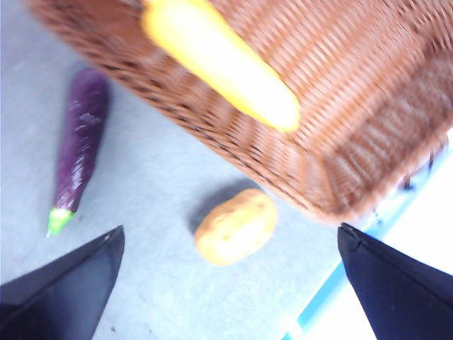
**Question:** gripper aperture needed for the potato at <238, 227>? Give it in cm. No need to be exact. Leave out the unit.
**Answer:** 6

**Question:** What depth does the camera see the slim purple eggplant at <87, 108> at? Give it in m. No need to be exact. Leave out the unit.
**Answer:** 0.33

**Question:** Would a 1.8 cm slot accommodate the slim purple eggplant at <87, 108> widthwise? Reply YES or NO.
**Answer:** NO

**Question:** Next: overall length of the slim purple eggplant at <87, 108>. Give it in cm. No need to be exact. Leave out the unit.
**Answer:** 16

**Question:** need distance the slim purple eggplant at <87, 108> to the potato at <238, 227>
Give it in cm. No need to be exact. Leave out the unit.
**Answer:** 19

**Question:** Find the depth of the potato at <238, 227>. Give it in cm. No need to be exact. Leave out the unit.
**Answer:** 33

